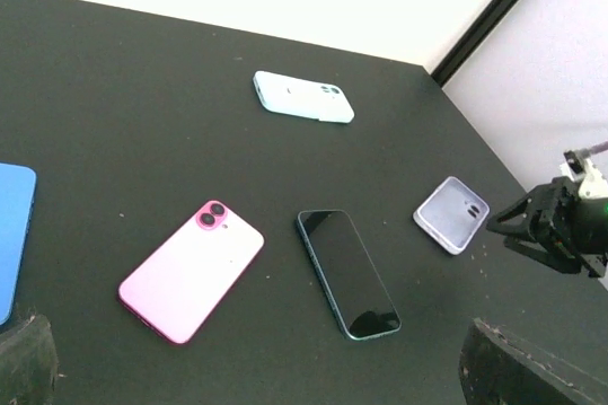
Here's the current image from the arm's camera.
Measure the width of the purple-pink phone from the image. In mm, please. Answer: 68 mm.
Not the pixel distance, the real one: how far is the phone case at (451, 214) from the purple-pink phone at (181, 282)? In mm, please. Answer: 413 mm.
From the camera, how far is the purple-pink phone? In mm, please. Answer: 371 mm.
